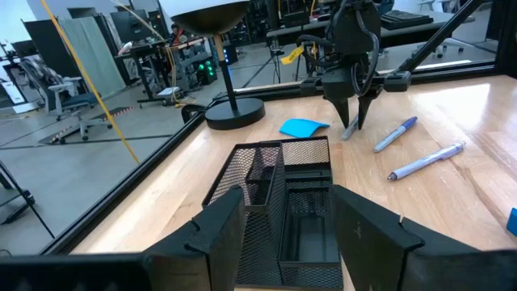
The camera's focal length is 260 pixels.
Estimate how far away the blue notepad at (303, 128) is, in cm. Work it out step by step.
Actual span ≈ 8.2 cm
Opposite edges: (280, 128), (319, 128)
Apparent span = 319 − 280 = 39 px
Distance = focal length × actual span / apparent span = 260 × 8.2 / 39 = 54.7 cm
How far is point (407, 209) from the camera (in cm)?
30.2
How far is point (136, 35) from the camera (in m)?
4.546
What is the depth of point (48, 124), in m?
4.749
